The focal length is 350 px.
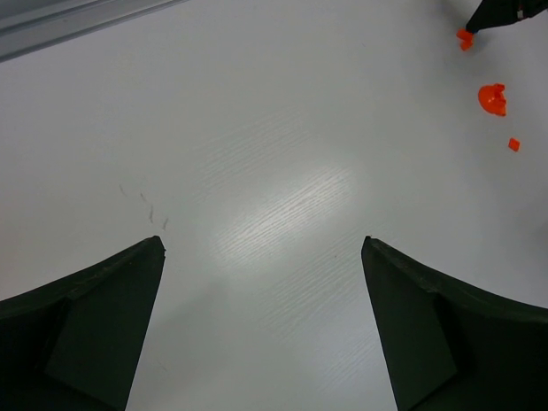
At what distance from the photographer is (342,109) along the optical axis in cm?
45.1

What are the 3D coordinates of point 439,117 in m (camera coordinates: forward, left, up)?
(0.491, -0.237, 0.126)

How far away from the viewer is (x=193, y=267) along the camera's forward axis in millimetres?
366

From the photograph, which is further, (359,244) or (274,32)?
(274,32)

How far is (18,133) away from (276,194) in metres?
0.274

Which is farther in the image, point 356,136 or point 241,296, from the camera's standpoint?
point 356,136

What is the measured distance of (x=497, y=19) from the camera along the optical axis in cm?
48.6

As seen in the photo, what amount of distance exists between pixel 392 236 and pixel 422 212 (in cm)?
5.9

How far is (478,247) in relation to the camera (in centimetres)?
46.4

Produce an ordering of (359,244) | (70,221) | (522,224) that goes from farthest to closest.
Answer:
(522,224)
(359,244)
(70,221)

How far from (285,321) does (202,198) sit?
162mm

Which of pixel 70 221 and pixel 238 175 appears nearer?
pixel 70 221

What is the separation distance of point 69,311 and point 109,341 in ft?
0.081

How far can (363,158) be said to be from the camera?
1.458ft

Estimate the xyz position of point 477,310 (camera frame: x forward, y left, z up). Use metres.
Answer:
(0.069, -0.041, -0.021)

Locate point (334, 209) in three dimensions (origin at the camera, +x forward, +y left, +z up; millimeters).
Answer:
(420, -73, -5)

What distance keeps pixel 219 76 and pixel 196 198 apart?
0.501 feet

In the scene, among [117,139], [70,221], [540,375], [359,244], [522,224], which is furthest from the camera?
[522,224]

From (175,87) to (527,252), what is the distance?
52.1 centimetres

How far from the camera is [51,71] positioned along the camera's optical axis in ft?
1.205

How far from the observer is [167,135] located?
38.6cm

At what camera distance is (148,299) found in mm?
134

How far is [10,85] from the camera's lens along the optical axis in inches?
13.96
